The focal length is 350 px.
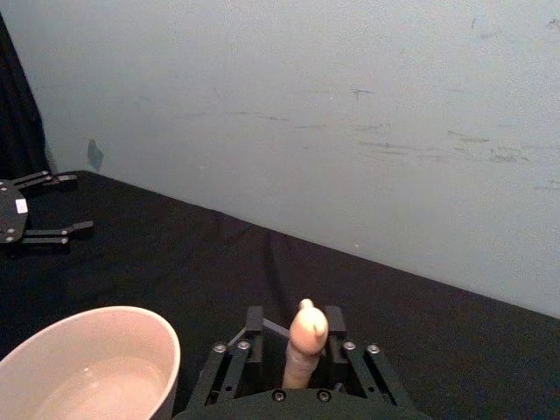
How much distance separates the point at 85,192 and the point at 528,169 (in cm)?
73.8

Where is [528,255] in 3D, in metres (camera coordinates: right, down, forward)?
(0.270, 0.049, 0.367)

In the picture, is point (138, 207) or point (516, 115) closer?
point (516, 115)

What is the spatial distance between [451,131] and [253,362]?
334 mm

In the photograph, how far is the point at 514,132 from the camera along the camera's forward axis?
0.332m

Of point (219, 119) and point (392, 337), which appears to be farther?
point (219, 119)

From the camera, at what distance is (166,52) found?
1.746 ft

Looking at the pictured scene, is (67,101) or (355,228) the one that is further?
(67,101)

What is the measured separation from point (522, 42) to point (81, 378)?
1.570 feet

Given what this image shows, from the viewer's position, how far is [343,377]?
0.132m

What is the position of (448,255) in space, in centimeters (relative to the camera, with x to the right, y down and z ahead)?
(20.7, 5.5, 41.6)

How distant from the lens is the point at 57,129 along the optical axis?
81.4 cm

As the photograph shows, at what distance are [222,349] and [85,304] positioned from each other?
1.123 ft

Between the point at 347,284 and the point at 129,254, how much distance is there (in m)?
0.309

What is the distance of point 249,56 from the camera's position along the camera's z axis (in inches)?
18.02

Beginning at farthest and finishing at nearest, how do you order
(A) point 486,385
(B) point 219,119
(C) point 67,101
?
1. (C) point 67,101
2. (B) point 219,119
3. (A) point 486,385

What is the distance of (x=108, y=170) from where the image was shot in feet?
2.500

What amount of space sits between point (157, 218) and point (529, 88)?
52.8 centimetres

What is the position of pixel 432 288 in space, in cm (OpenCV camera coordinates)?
(18.5, 9.4, 41.1)

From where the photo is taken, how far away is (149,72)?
57.0 centimetres

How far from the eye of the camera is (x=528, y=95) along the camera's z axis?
1.034ft

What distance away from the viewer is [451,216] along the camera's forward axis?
0.396m

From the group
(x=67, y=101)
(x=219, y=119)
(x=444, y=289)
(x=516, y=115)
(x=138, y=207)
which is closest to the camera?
(x=516, y=115)
